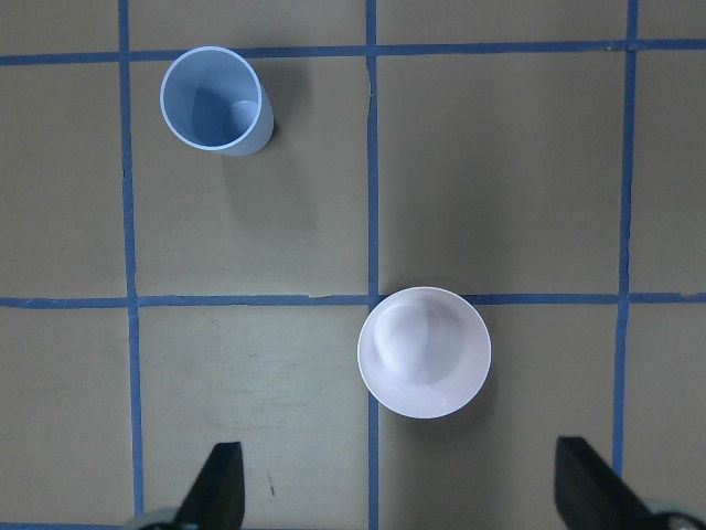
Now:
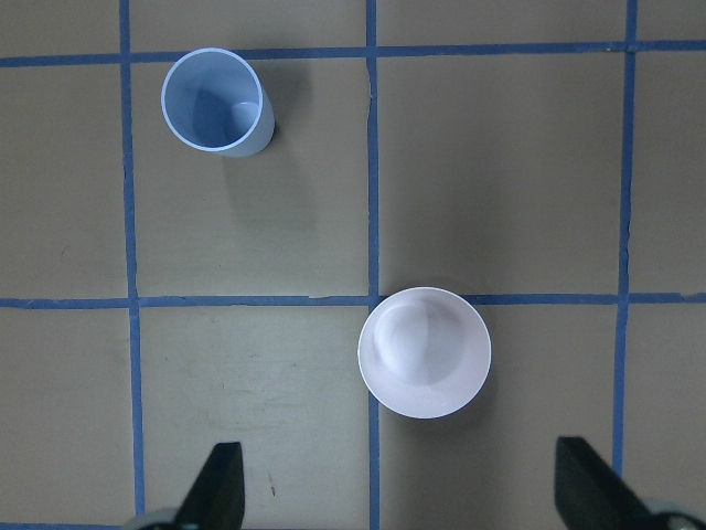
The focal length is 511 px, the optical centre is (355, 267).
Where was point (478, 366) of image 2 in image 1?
[478, 365]
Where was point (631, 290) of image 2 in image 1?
[631, 290]
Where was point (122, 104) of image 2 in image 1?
[121, 103]
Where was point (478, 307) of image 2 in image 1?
[478, 307]
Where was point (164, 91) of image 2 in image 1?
[163, 89]
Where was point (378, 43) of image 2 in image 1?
[378, 42]
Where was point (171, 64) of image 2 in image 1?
[170, 63]
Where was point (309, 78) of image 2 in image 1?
[308, 77]
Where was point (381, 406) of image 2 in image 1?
[380, 406]
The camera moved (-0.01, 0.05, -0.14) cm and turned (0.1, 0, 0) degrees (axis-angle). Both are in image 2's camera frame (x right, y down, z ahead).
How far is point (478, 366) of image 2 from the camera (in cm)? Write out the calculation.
Same point in image 1: (478, 365)
Lens distortion: small
Corrected for the turn = (478, 365) rotated by (-0.1, 0, 0) degrees = (478, 366)
Parallax in x = 478 − 478 = 0 px, too small to triangulate
Depth by eye ≈ 47.5 cm
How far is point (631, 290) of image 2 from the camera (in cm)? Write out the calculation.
Same point in image 1: (631, 290)
Lens distortion: small
Corrected for the turn = (631, 290) rotated by (-0.1, 0, 0) degrees = (631, 291)
Parallax in y = 291 − 290 = 1 px, too small to triangulate
Depth by eye ≈ 49.5 cm
